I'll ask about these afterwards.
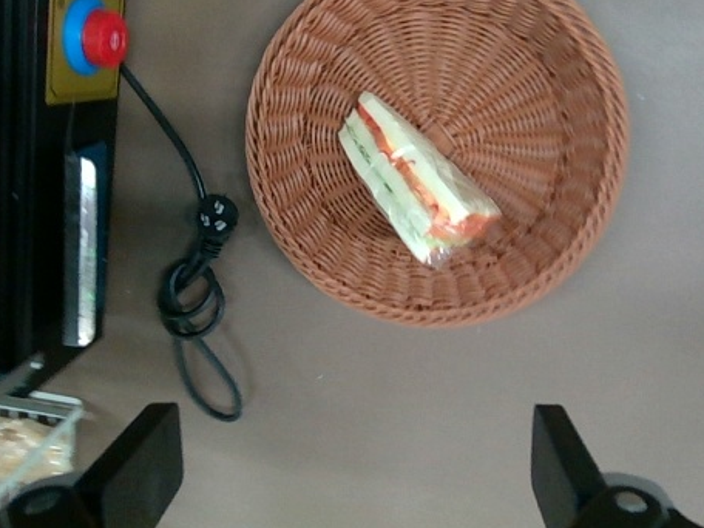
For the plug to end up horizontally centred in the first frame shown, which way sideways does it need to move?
right
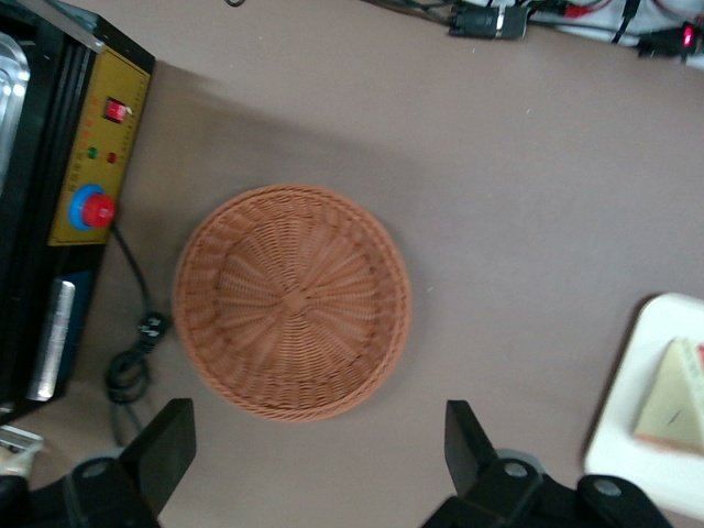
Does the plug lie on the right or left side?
right
